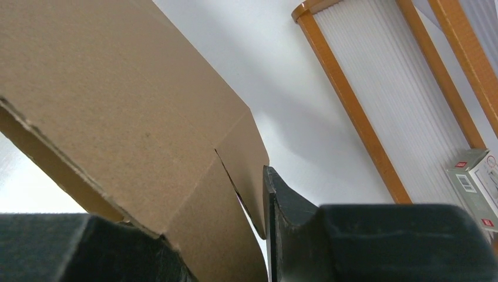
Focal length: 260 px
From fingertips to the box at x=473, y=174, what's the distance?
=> about 394mm
